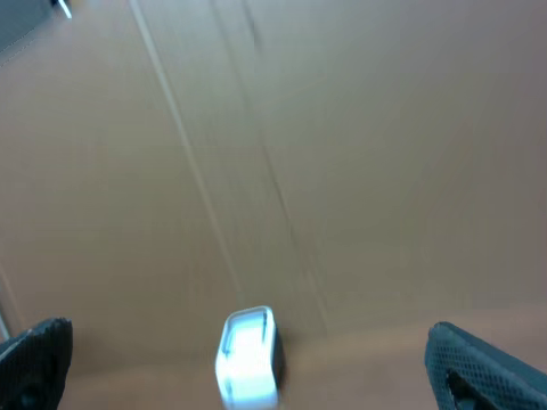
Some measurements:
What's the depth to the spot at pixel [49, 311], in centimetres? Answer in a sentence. The range from the camera to the spot at pixel [49, 311] is 87.4 cm.
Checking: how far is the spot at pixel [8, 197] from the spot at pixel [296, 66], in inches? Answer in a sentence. The distance separating the spot at pixel [8, 197] and the spot at pixel [296, 66] is roughly 29.5 in.
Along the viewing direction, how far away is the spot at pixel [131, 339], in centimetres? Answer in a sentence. The camera is separated from the spot at pixel [131, 339] by 80.6 cm.
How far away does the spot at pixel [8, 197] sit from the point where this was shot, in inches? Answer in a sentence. The spot at pixel [8, 197] is at a depth of 33.3 in.
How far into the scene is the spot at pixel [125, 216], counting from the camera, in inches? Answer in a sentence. The spot at pixel [125, 216] has a depth from the camera of 29.3 in.
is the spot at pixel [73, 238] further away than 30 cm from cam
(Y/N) Y
